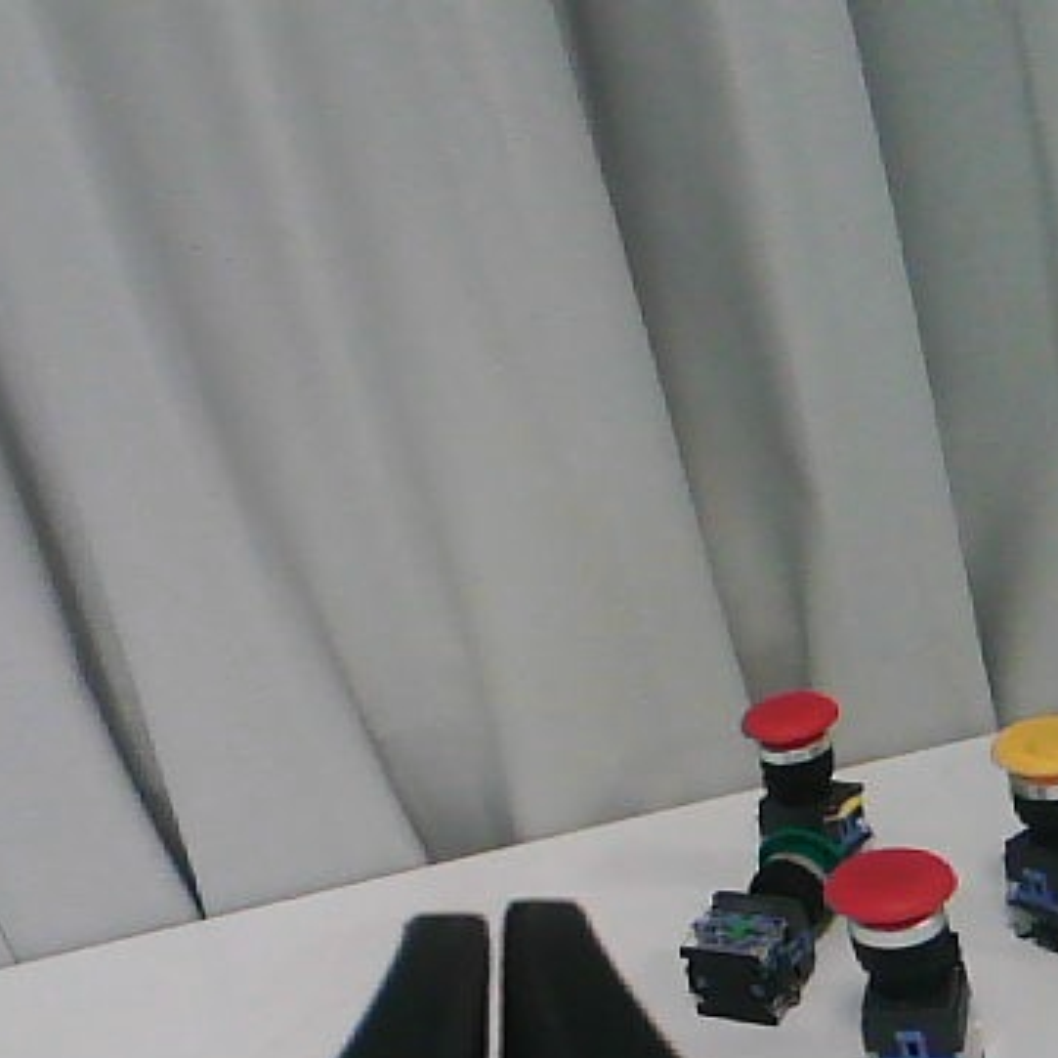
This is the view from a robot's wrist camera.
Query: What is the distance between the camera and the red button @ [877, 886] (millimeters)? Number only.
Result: 435
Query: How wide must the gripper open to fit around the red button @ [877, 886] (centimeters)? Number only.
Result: 3.8
